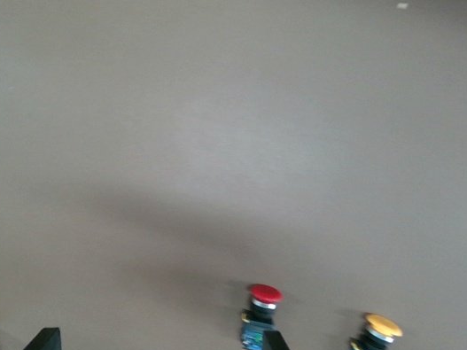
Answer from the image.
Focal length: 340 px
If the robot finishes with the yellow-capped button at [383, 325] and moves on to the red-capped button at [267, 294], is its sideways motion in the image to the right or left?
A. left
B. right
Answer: A
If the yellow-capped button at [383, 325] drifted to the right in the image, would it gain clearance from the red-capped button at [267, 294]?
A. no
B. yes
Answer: B
